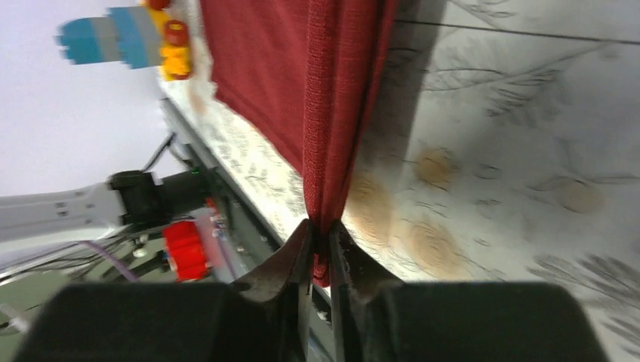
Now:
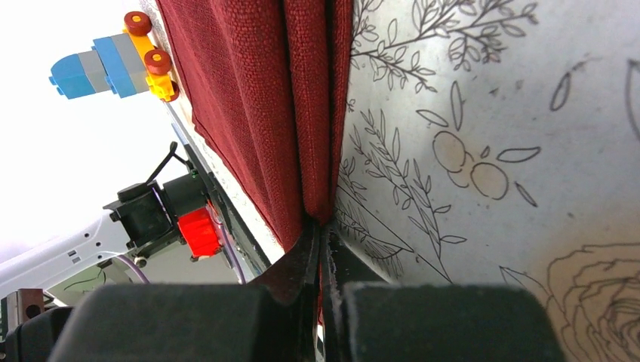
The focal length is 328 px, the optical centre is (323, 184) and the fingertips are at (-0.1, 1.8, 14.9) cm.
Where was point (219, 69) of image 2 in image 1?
out of view
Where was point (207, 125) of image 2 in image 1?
[237, 79]
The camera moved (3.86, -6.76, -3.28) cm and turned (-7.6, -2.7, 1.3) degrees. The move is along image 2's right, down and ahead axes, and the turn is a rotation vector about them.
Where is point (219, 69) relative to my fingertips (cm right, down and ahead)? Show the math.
Match in image 1: out of view, so can't triangulate
Estimated depth ≈ 17.8 cm
Right of the camera = (x − centre x) × depth / focal length = (219 − 323) × 17.8 / 328 = -5.6 cm
Down from the camera = (y − centre y) × depth / focal length = (69 − 184) × 17.8 / 328 = -6.2 cm
Offset = (right, down, depth) − fingertips = (-5.6, -6.2, 17.8) − (-0.1, 1.8, 14.9) = (-5.5, -8.0, 2.9) cm
Between the fingers? no
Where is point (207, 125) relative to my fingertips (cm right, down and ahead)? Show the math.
Match in image 1: (237, 79)
Lens distortion: small
With the camera's turn undone = (237, 79) rotated by (7.6, 2.7, -1.3) degrees = (246, 32)
Parallax in y = 32 − 125 = -93 px
Pixels from centre = 32 − 184 = -152 px
Depth = (focal length × move down − pixels from centre × move ahead) / parallax = (328 × (-6.76) − (-152) × (-3.28)) / (-93) = (-2217.28 − 498.56) / (-93) = -2715.84 / (-93) = 29.2 cm
Right of the camera = (x − centre x) × depth / focal length = (207 − 323) × 29.2 / 328 = -10.3 cm
Down from the camera = (y − centre y) × depth / focal length = (125 − 184) × 29.2 / 328 = -5.3 cm
Offset = (right, down, depth) − fingertips = (-10.3, -5.3, 29.2) − (-0.1, 1.8, 14.9) = (-10.2, -7.1, 14.3) cm
Between the fingers? no
